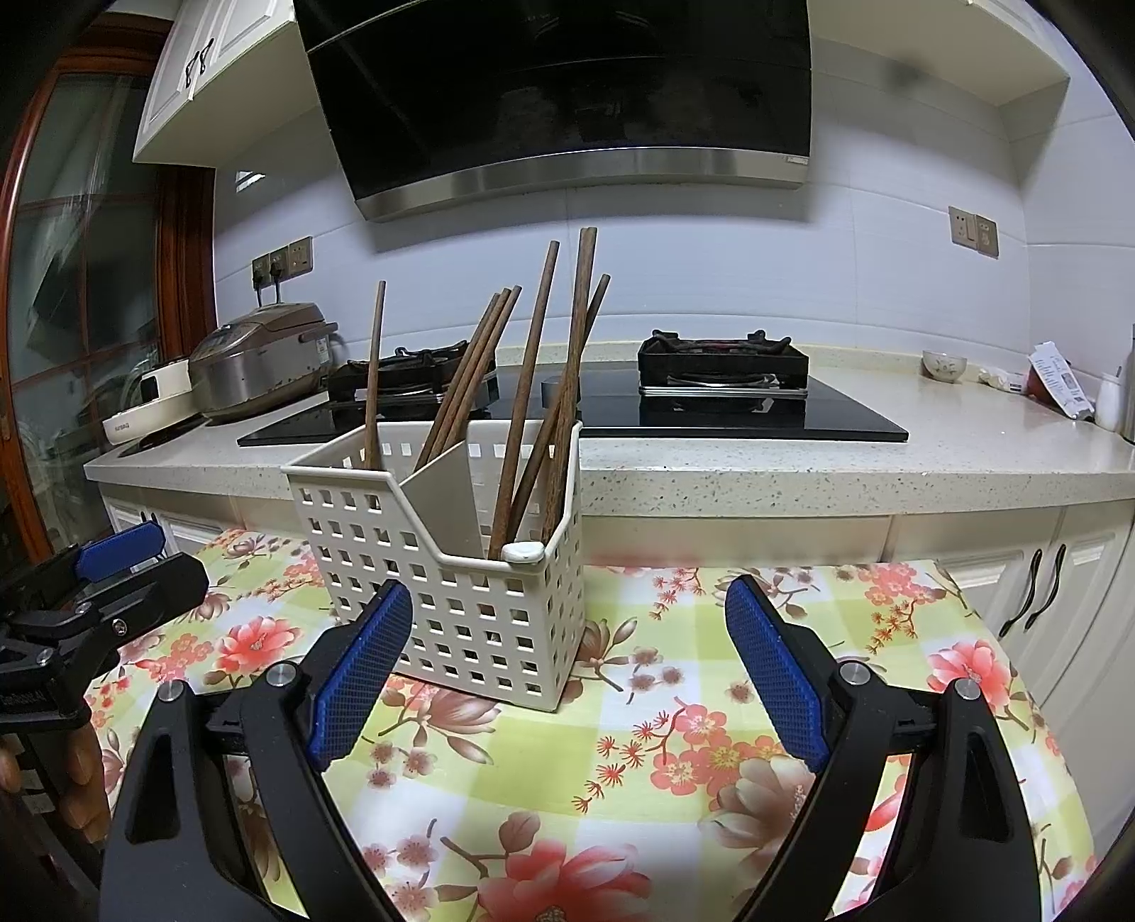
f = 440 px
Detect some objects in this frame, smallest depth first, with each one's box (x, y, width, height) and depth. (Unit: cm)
- white plastic basket: [282, 420, 303, 291], 20.1 cm
- brown wooden chopstick: [488, 240, 72, 320], 21.3 cm
- brown wooden chopstick: [542, 227, 55, 317], 22.6 cm
- brown wooden chopstick: [504, 274, 107, 270], 22.7 cm
- brown wooden chopstick: [436, 285, 86, 170], 24.6 cm
- brown wooden chopstick: [364, 280, 23, 190], 26.6 cm
- black gas stove: [238, 331, 670, 115], 48.1 cm
- silver rice cooker: [189, 303, 149, 120], 68.7 cm

